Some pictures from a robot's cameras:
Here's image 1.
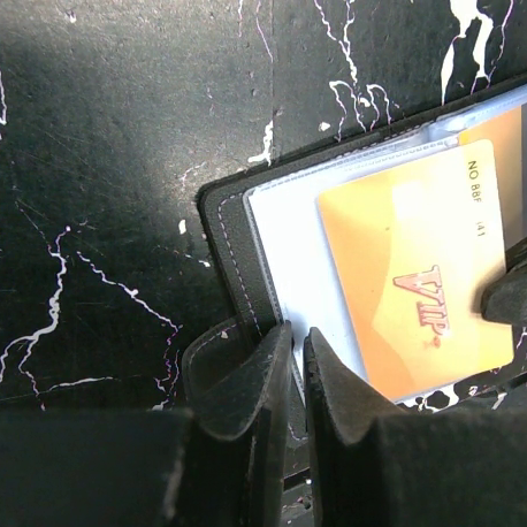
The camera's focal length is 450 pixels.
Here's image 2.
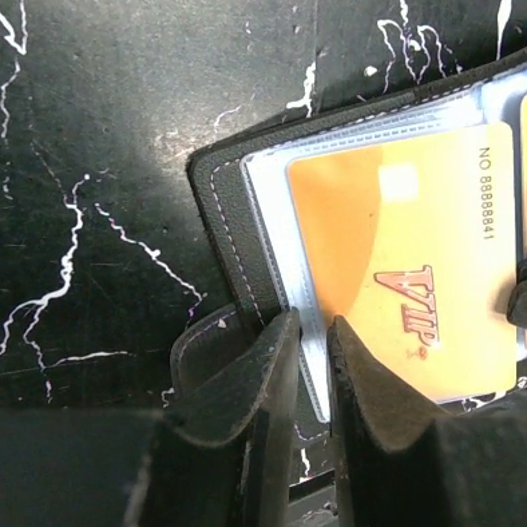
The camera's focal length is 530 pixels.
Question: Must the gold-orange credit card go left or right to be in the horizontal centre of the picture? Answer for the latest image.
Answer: left

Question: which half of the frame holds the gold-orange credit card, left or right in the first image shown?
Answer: right

